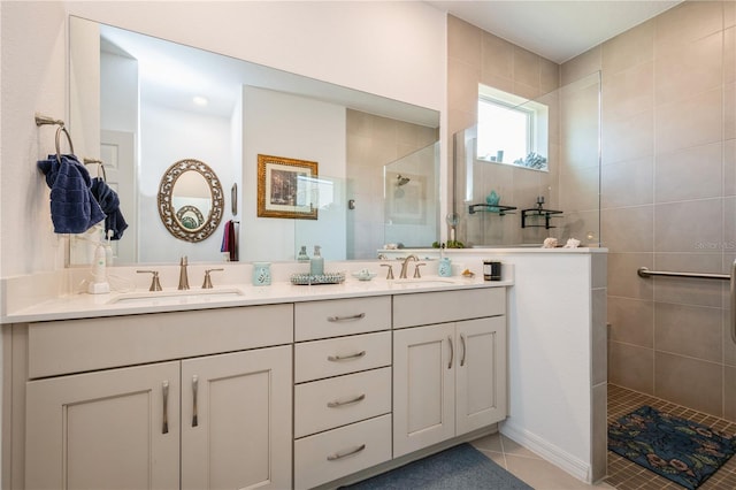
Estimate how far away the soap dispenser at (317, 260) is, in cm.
178.1
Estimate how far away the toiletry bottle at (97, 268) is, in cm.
132.2
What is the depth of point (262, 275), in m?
1.643
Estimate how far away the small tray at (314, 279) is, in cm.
168.3
